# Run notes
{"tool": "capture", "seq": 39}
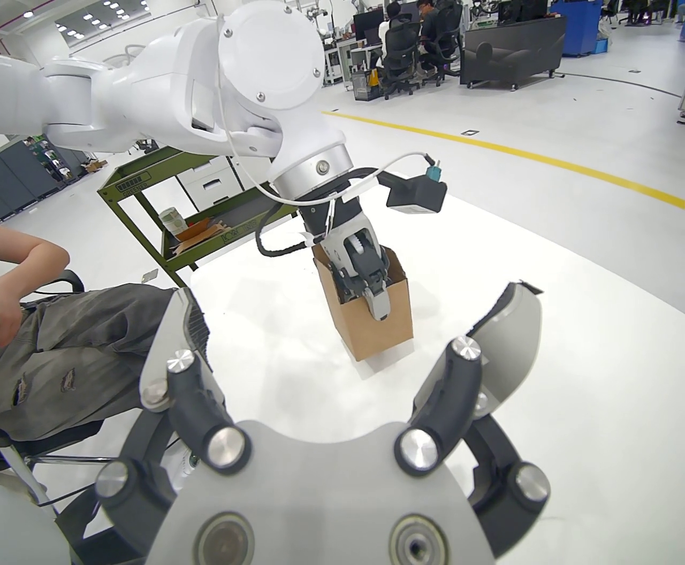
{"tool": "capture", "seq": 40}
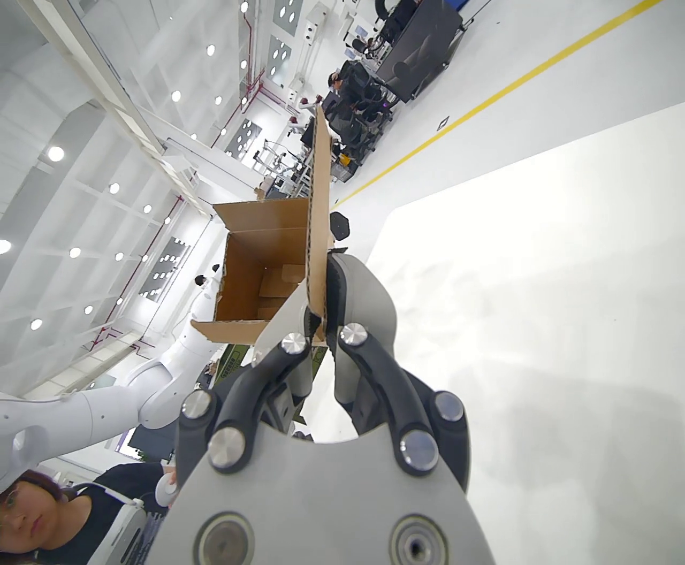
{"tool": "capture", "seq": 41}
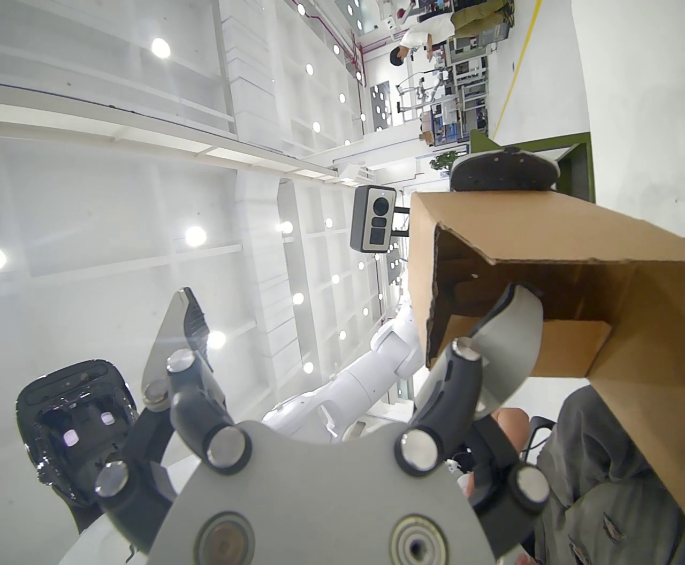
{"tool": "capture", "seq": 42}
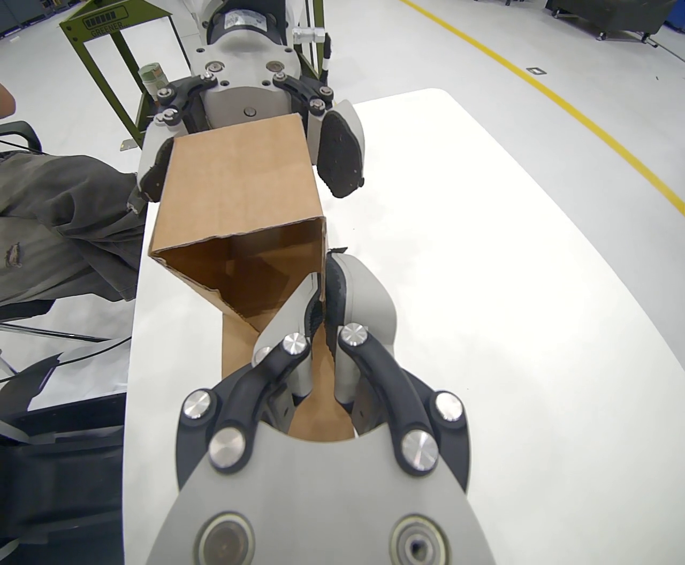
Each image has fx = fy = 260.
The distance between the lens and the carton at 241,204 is 4.5 in.
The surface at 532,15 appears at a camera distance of 88.6 in.
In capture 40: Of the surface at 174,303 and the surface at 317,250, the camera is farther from the surface at 174,303.
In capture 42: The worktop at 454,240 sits 13.1 in from the camera.
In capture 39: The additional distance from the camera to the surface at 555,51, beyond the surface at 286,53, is 113.2 in.
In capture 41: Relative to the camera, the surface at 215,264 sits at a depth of 175.7 in.
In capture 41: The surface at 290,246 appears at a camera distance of 210.0 in.
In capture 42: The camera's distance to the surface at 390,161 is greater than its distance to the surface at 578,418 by 7.4 in.
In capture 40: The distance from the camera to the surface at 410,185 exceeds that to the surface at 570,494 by 79.3 in.
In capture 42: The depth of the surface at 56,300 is 40.3 in.
